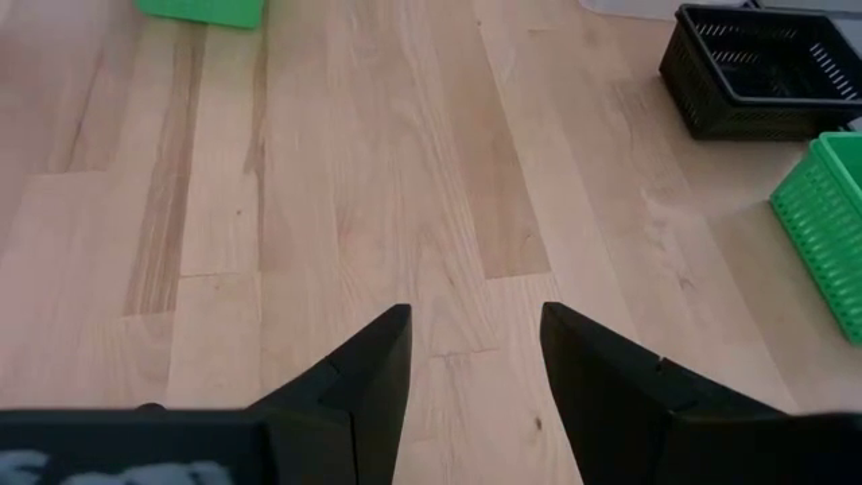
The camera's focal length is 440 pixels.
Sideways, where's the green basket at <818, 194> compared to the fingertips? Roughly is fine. 26 cm to the right.
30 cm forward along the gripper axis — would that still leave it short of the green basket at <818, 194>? No.
